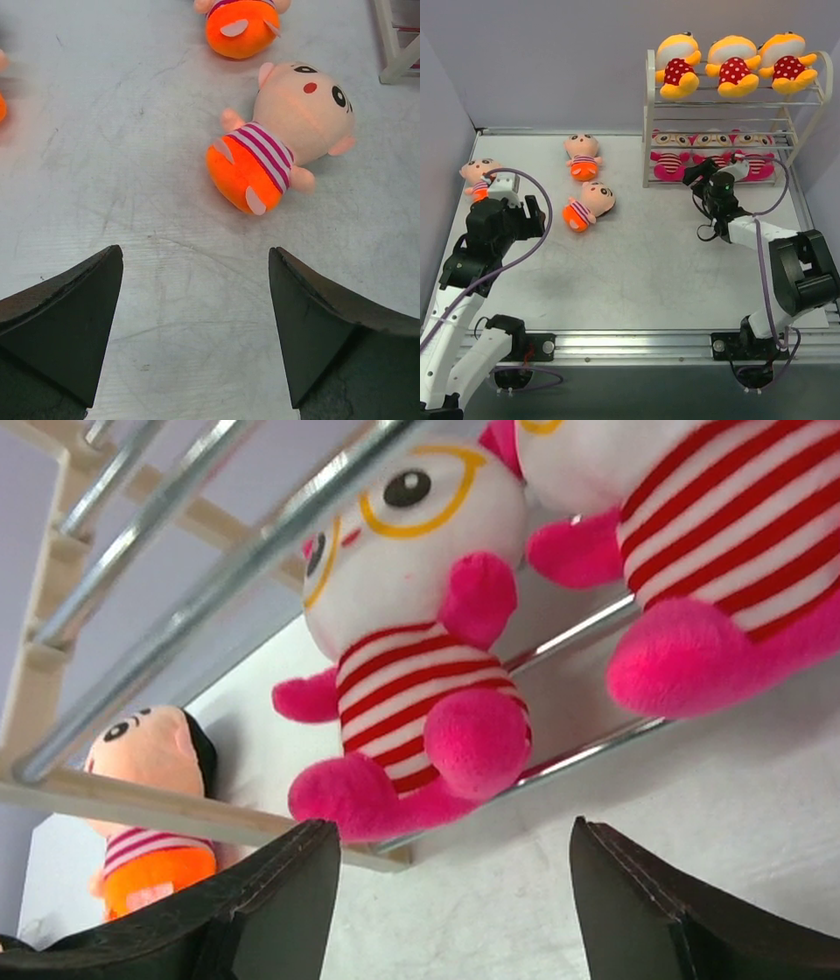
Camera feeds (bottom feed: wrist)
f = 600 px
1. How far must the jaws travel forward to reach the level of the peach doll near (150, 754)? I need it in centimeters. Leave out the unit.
19.5
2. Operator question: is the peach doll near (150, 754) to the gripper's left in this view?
yes
